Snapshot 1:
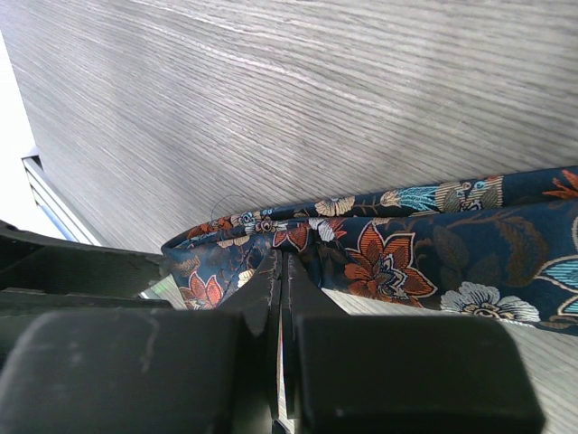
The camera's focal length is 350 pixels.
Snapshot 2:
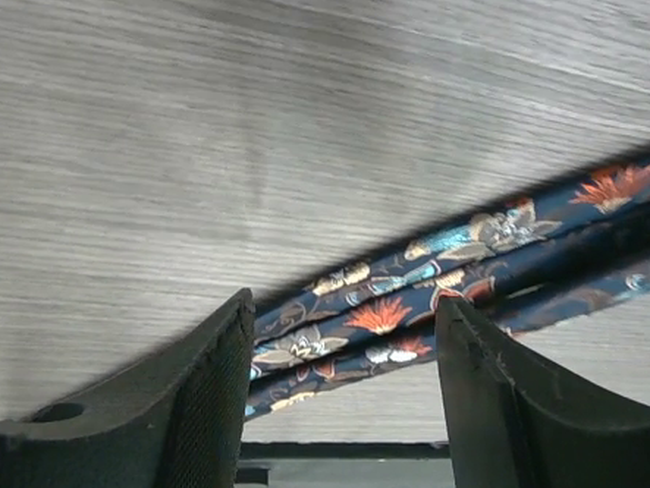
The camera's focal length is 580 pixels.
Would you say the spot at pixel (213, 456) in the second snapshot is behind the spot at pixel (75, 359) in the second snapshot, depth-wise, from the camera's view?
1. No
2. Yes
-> 1
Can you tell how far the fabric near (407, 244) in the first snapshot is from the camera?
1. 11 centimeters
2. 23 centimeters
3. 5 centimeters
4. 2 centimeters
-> 1
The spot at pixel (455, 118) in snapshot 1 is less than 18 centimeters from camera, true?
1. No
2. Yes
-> 2
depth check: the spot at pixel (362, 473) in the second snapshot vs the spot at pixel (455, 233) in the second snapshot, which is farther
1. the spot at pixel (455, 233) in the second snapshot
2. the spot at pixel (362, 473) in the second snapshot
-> 2
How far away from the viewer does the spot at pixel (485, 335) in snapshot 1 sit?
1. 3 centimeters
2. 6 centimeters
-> 1
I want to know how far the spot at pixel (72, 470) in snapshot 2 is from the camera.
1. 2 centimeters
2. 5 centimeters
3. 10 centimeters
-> 2
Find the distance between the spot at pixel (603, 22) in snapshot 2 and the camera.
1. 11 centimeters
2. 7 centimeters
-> 1
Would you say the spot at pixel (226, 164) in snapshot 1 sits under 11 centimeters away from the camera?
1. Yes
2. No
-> 2
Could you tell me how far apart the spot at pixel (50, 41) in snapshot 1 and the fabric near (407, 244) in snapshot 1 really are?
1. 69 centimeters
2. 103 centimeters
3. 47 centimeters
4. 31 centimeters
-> 4
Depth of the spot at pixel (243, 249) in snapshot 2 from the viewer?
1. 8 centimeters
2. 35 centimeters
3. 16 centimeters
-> 3
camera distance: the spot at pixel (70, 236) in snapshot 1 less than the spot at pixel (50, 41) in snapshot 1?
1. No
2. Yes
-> 1
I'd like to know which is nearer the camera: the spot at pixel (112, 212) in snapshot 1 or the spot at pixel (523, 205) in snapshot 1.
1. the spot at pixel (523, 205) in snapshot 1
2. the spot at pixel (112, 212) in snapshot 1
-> 1
